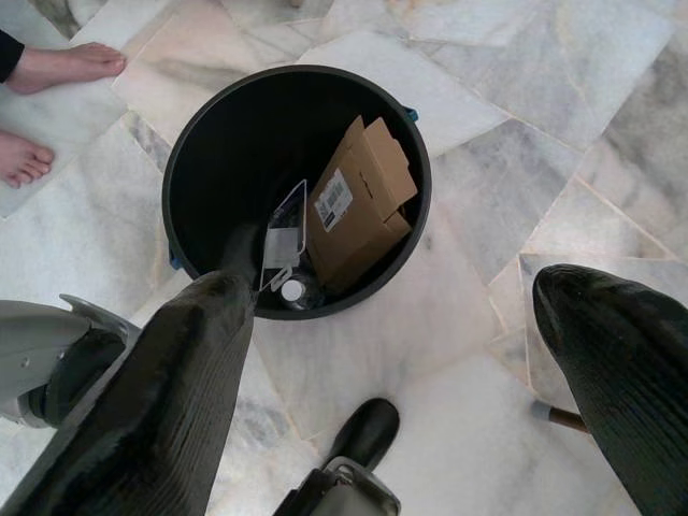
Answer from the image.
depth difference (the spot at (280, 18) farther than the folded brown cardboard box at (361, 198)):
13 inches
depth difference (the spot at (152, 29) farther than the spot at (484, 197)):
6 inches
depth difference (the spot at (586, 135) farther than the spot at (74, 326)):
18 inches
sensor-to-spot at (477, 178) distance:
30 inches
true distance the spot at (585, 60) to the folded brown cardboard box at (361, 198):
22 inches
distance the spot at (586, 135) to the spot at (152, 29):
35 inches
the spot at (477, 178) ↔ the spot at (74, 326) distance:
26 inches
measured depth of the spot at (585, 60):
31 inches
